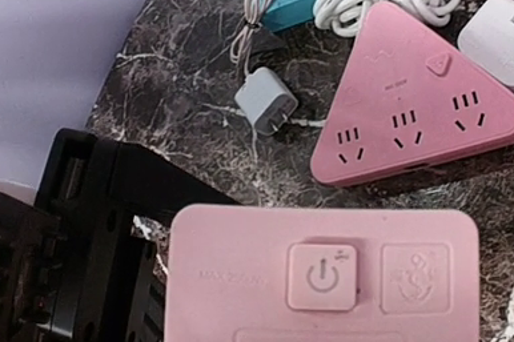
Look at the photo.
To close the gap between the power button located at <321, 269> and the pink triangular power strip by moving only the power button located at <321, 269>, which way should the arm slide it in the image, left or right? right
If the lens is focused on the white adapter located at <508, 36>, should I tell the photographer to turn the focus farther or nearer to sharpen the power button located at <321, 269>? nearer
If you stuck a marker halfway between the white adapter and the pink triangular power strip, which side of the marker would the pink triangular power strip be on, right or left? left
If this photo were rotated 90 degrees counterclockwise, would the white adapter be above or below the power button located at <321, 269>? above
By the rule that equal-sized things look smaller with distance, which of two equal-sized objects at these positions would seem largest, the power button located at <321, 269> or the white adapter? the power button
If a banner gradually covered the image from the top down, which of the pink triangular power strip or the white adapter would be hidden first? the white adapter
